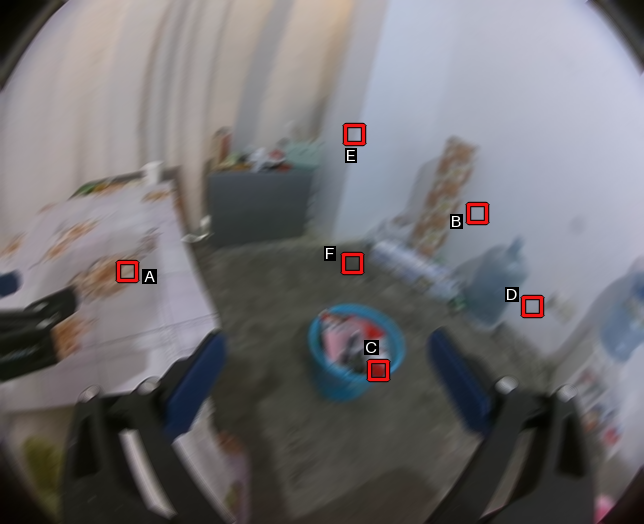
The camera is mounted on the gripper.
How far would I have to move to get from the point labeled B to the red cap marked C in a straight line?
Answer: 110.8 cm
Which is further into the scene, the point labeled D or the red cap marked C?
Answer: the point labeled D
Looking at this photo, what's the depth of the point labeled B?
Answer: 118.6 cm
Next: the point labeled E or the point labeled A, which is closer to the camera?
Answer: the point labeled A
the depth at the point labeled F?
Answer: 132.5 cm
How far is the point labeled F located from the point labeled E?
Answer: 68.2 cm
